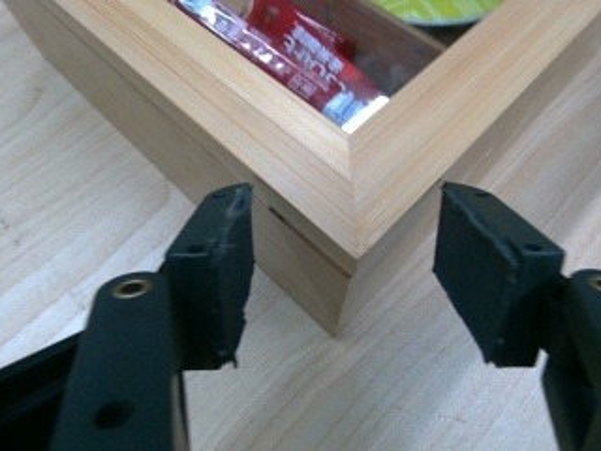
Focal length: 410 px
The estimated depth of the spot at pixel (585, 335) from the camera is 2.4 in.
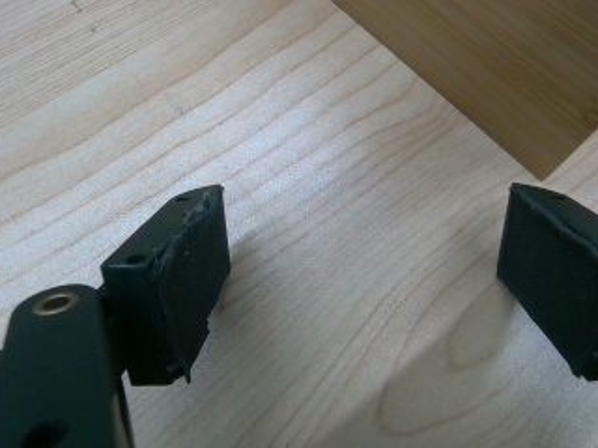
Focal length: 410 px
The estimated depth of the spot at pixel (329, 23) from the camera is 5.2 in.
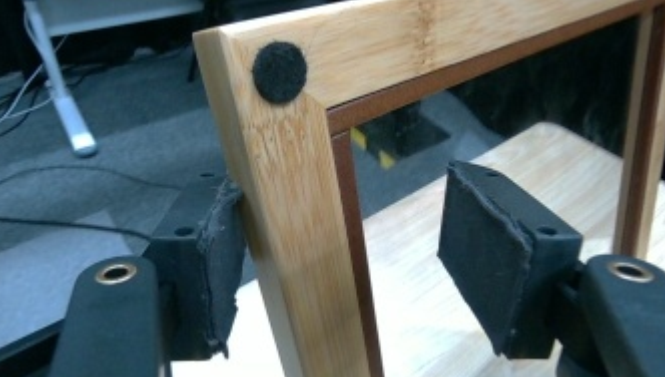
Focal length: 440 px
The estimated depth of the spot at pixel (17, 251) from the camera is 43.4 in.
